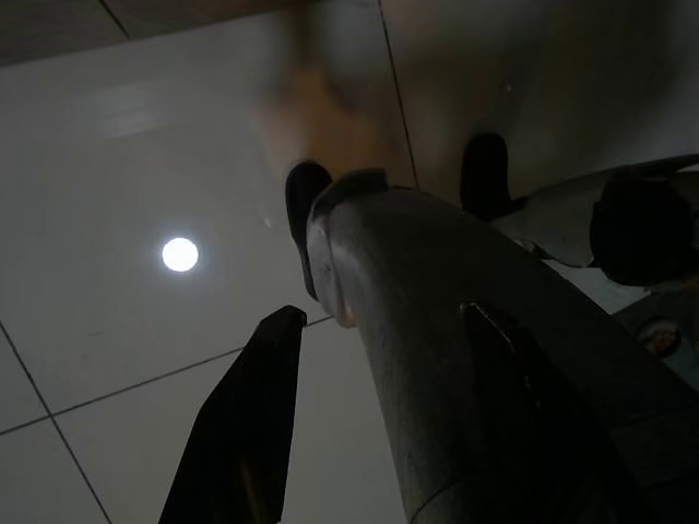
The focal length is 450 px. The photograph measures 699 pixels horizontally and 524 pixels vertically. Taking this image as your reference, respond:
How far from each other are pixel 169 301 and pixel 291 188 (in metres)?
0.223

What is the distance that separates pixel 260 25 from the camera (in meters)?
0.530

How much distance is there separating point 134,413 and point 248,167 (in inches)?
14.97

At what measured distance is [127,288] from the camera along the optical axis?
1.886ft

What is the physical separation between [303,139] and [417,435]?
50.7cm

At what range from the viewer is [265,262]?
60.5 cm

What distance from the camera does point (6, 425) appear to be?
1.882 ft

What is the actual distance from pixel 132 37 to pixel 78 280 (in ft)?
0.987

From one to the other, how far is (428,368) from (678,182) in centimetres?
29.3

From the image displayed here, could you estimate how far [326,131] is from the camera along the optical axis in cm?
57.7

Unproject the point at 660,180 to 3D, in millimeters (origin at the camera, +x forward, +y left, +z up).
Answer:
(324, -225, 56)

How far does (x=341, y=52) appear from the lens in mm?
559

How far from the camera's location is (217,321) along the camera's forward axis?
2.013ft

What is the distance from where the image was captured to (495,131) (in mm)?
637

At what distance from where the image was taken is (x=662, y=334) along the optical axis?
816 millimetres

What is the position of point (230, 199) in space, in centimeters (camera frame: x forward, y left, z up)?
(57.3, 15.9, 7.6)

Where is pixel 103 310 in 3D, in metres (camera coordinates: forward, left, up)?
(0.574, 0.328, -0.070)

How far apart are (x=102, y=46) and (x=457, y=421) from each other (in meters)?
0.559
